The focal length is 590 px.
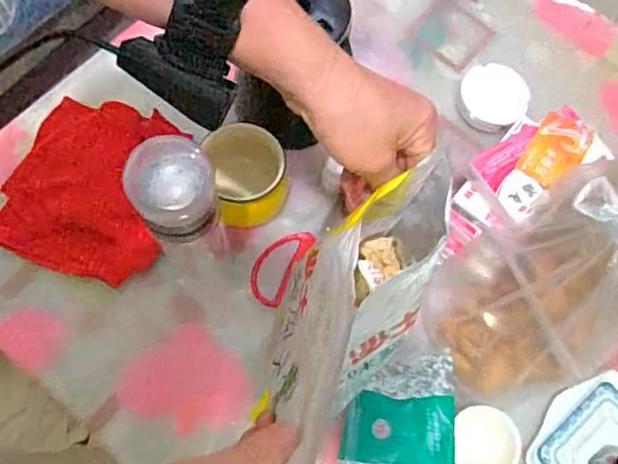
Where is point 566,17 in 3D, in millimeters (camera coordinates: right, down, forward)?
(344, -287, 783)

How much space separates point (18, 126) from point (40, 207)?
0.113 meters

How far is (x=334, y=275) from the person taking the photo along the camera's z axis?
1.127 feet

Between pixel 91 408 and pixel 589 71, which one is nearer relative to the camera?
pixel 91 408

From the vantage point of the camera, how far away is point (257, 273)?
0.638 meters

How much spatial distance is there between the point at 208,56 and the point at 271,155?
0.984 feet

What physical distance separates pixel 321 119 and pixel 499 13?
22.62 inches

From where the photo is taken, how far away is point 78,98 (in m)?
0.692

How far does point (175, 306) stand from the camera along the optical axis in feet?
2.078

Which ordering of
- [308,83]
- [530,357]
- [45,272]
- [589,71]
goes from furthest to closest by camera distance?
[589,71], [45,272], [530,357], [308,83]

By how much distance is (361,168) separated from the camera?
36.6 cm

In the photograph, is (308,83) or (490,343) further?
(490,343)

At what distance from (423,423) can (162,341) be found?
0.916 feet

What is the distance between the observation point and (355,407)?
21.12 inches

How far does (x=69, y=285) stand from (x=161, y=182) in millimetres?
258

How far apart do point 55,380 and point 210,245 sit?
0.680 ft

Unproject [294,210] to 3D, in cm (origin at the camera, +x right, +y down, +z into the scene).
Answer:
(-1.6, -2.4, 66.2)

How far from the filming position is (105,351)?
2.020 feet

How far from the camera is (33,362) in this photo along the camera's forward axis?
60.9 centimetres

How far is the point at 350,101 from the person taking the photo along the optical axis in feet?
1.127

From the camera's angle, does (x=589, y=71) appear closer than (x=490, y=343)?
No

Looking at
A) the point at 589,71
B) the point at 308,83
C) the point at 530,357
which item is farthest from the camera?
the point at 589,71

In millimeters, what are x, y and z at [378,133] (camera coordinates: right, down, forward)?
(41, -58, 350)
